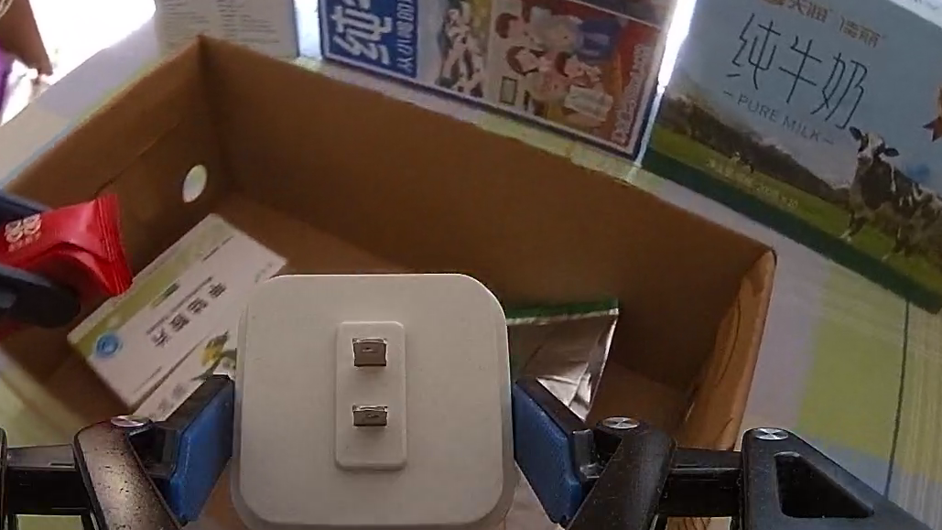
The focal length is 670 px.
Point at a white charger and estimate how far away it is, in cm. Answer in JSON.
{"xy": [372, 384], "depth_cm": 12.2}
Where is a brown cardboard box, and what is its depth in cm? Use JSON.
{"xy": [351, 178], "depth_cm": 38.8}
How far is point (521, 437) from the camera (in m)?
0.117
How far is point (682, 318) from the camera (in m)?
0.315
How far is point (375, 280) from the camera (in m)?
0.134
